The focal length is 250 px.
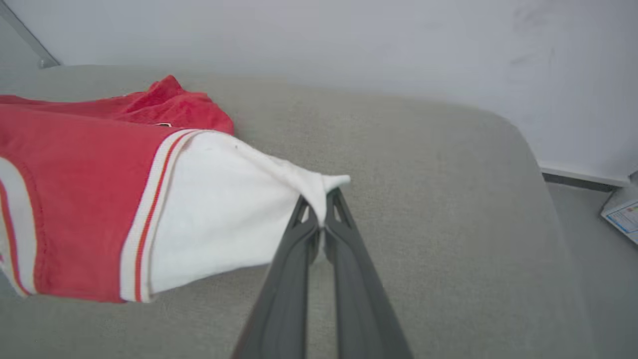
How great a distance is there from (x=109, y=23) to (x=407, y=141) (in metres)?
0.818

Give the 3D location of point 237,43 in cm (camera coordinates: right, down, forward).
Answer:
(-20.0, -33.2, 59.8)

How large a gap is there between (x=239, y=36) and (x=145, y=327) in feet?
1.975

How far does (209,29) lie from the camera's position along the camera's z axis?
58.1cm

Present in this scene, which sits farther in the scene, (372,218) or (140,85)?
(140,85)

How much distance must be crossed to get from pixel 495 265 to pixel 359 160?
0.210m

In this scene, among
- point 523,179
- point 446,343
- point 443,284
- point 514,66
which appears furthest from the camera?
point 514,66

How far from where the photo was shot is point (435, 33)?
49.4 centimetres

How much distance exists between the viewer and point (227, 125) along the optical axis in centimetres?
36.1

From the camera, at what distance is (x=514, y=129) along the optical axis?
42.6 centimetres

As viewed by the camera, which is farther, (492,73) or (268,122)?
(492,73)

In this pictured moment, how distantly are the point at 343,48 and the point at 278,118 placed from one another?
0.928ft

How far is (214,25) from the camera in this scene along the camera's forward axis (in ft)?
1.874

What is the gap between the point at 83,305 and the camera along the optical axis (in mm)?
255

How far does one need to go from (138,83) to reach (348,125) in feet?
1.397

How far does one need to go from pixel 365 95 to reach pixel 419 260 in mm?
304

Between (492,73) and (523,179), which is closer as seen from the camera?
(523,179)

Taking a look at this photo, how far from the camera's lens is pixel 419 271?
271 mm

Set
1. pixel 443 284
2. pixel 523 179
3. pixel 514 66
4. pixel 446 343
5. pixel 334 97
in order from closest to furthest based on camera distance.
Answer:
pixel 446 343, pixel 443 284, pixel 523 179, pixel 334 97, pixel 514 66

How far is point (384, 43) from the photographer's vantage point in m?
0.530

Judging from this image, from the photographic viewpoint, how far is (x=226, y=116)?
0.373 meters

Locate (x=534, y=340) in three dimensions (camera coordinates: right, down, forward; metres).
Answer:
(0.224, 0.169, 0.235)

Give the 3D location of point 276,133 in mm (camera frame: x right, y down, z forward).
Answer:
(-63, -69, 381)
